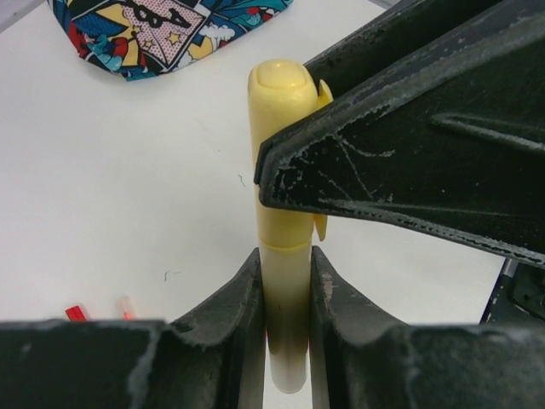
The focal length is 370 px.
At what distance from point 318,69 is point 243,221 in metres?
0.333

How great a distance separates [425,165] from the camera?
0.076 meters

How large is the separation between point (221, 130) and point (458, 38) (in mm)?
413

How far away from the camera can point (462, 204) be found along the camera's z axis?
8.2 centimetres

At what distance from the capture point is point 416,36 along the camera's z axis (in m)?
0.086

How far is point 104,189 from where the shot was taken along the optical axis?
42.7cm

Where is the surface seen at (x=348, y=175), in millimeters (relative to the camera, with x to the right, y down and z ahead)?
(16, -6, 77)

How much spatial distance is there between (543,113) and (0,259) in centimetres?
47.2

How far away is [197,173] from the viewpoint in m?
0.438

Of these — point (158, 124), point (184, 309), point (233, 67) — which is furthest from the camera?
point (233, 67)

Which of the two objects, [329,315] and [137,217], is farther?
[137,217]

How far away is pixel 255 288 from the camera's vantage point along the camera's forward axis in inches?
3.90

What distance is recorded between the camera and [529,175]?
0.076m

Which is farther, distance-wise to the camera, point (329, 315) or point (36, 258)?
point (36, 258)

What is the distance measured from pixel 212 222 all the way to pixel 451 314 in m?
0.279

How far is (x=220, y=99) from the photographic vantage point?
479 mm

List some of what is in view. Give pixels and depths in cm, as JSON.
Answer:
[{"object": "yellow cap", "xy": [279, 94], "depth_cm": 7.7}, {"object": "yellow pen", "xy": [285, 307], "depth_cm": 10.9}]

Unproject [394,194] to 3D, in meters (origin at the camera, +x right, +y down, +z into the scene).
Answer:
(0.027, -0.002, 0.080)
